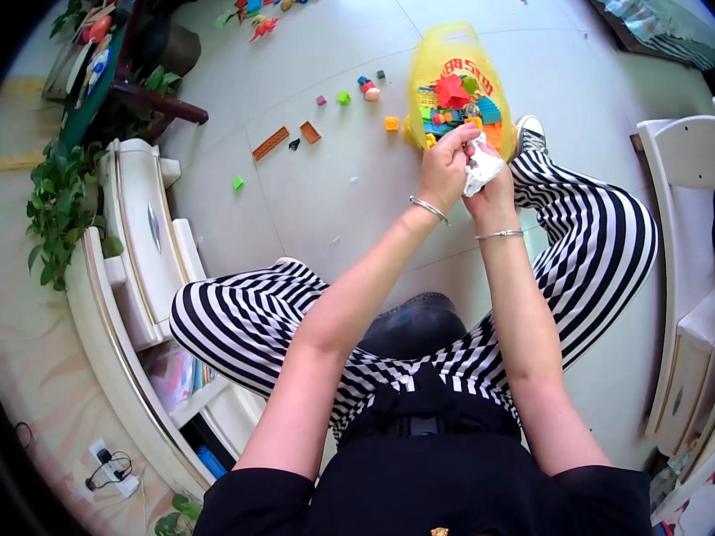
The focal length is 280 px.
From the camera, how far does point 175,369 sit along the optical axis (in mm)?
594

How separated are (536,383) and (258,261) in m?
0.748

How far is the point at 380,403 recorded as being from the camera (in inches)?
13.42

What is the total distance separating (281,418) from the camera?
0.697 feet

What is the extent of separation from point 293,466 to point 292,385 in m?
0.085

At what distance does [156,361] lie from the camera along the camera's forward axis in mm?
654

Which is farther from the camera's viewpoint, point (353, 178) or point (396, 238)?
point (353, 178)

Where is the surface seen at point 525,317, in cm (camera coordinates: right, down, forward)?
(19.7, 5.9, 28.0)

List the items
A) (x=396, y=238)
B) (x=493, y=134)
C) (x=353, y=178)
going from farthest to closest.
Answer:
(x=353, y=178)
(x=493, y=134)
(x=396, y=238)

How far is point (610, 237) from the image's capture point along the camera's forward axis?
8.38 inches

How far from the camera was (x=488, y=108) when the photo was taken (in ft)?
1.594

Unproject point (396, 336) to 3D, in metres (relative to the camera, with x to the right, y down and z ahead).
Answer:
(0.074, 0.132, 0.520)

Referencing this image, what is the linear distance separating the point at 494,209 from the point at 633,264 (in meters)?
0.191

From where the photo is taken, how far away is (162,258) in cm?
62.4

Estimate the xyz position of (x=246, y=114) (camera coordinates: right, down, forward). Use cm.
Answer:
(-35.2, -47.3, 71.0)

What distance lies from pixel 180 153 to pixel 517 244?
1.052m

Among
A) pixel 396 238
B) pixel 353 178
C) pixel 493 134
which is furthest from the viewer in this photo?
pixel 353 178

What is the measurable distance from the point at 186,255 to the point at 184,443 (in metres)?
0.529

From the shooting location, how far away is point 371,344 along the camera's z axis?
1.761 ft

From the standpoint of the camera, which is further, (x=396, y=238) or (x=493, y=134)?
(x=493, y=134)

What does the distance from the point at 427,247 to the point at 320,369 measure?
1.541 ft

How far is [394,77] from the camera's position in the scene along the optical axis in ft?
2.050
